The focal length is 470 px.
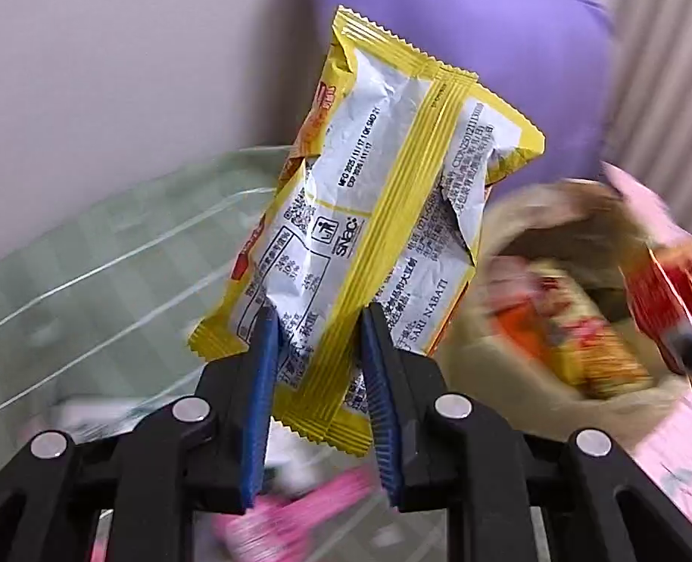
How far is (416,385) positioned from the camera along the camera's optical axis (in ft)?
0.302

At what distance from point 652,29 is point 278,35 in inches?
75.76

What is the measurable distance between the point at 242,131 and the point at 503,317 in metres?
0.261

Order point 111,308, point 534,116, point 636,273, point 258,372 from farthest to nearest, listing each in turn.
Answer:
point 534,116, point 111,308, point 636,273, point 258,372

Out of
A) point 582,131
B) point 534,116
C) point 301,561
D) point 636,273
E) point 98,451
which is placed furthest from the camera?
point 582,131

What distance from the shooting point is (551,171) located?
0.729 metres

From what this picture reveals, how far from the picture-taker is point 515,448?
0.072 m

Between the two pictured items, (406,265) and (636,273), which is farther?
(636,273)

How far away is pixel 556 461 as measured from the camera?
0.244 ft

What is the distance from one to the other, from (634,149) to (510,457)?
2.154 metres

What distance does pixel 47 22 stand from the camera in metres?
0.189

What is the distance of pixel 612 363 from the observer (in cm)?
30.4

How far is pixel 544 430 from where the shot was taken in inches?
10.56

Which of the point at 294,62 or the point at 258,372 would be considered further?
the point at 294,62

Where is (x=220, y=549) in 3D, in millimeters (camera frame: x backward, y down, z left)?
(-244, 168, 72)

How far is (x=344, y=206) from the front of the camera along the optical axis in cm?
12.1

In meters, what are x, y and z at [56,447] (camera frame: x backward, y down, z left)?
(-0.065, 0.031, 0.048)

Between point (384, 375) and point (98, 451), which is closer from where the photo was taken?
point (98, 451)

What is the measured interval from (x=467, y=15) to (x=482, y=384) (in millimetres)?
306

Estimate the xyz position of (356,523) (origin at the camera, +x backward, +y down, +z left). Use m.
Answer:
(-0.282, 0.163, -0.009)

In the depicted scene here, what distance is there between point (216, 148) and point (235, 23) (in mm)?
110

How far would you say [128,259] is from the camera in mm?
300

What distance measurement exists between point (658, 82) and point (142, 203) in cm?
204.8
